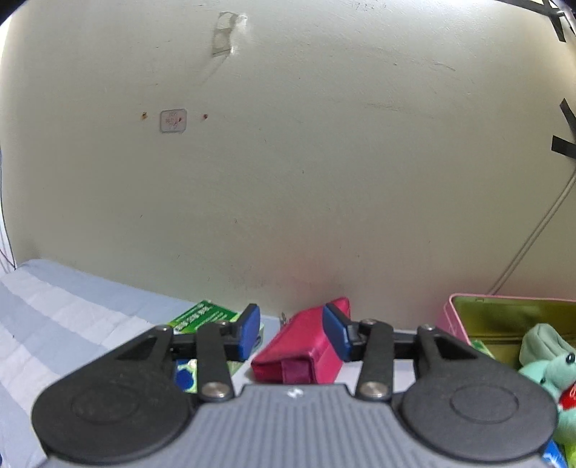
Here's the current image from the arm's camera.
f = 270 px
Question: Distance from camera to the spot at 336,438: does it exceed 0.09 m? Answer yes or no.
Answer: no

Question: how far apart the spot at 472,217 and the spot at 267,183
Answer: approx. 0.189 m

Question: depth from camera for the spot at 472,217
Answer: approx. 0.205 m

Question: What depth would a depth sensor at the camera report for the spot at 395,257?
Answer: approx. 0.233 m

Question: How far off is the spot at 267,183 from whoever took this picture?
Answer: approx. 0.222 m

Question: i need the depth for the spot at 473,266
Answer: approx. 0.224 m

